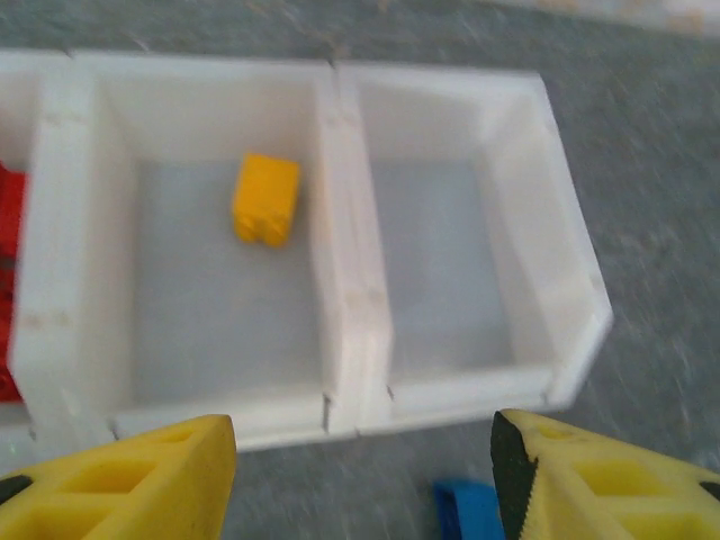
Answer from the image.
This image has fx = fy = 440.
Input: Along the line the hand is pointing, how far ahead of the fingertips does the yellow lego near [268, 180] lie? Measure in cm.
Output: approx. 17.3cm
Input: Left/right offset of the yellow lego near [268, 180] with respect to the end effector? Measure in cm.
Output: left: 5.2cm
